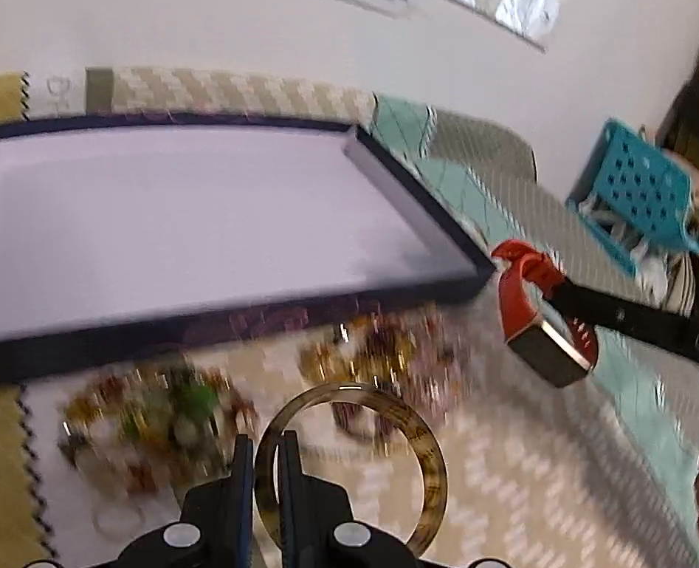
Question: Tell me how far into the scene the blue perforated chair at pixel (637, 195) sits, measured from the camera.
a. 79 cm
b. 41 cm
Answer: a. 79 cm

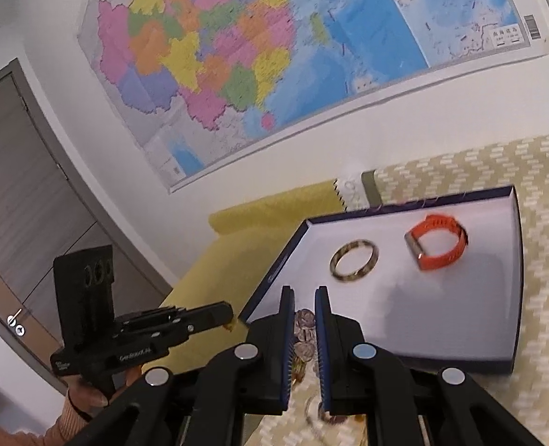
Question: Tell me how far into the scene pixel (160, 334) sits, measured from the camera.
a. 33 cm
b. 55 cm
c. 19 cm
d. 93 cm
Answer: c. 19 cm

